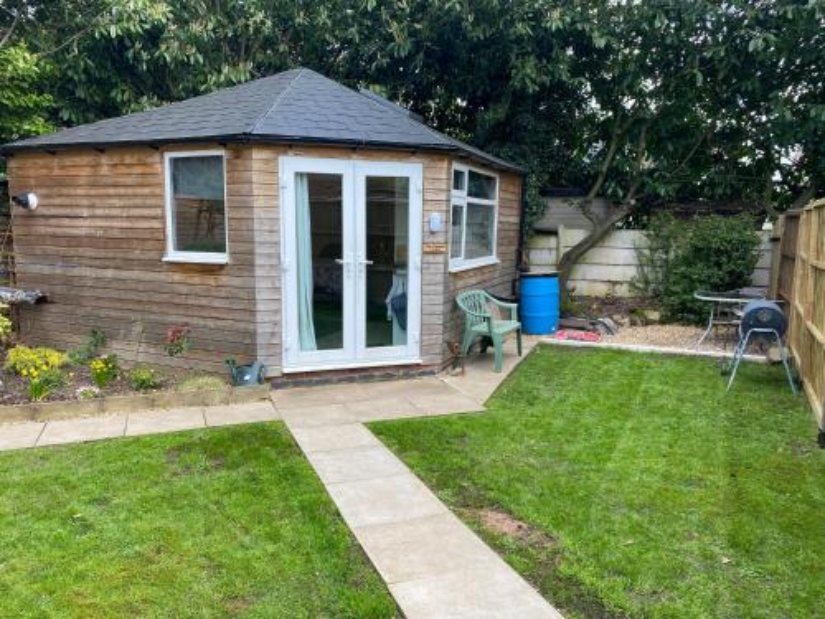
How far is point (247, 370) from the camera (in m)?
5.773
